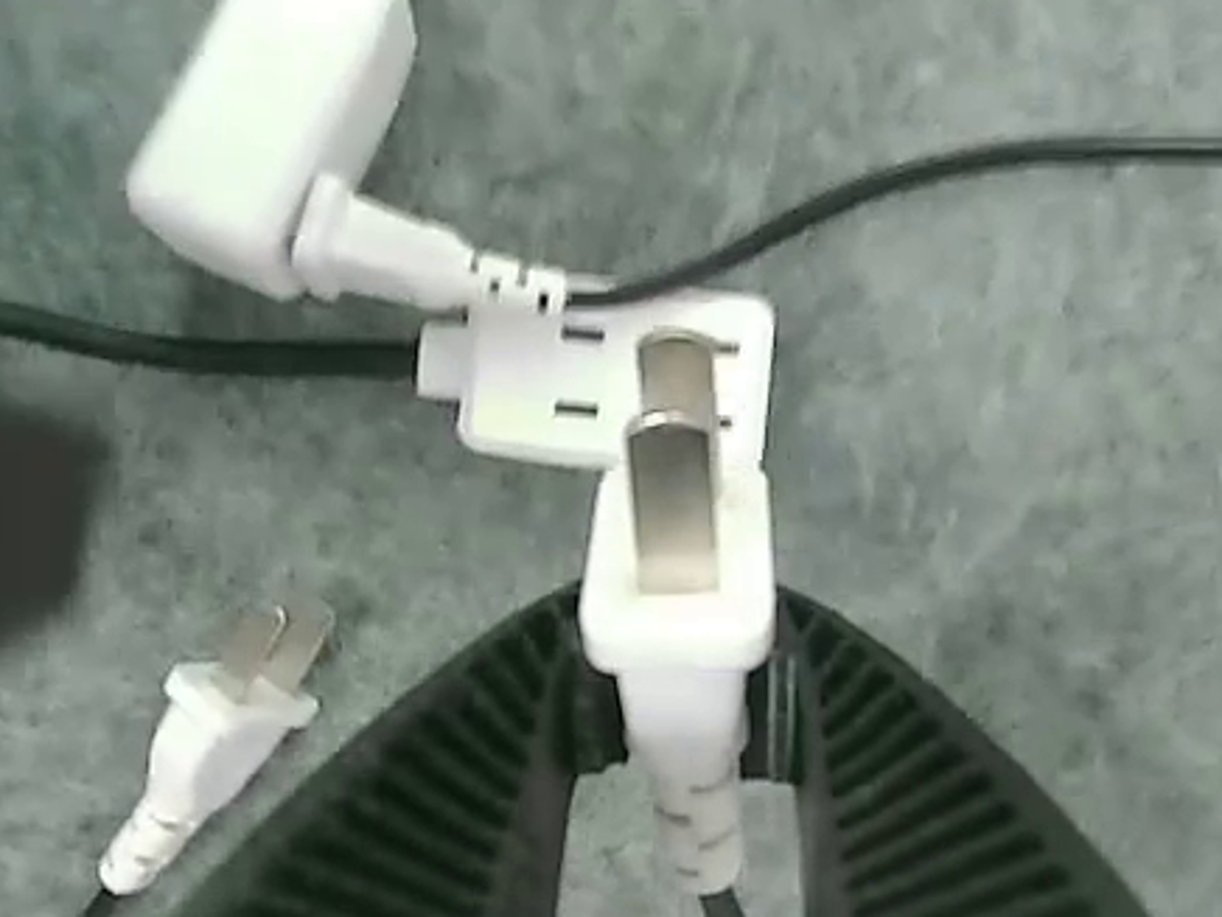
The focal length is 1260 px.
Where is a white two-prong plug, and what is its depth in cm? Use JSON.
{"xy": [676, 590], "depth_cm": 10.6}
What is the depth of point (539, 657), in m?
0.112
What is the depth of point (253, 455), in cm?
20.6
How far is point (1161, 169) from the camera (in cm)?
24.3
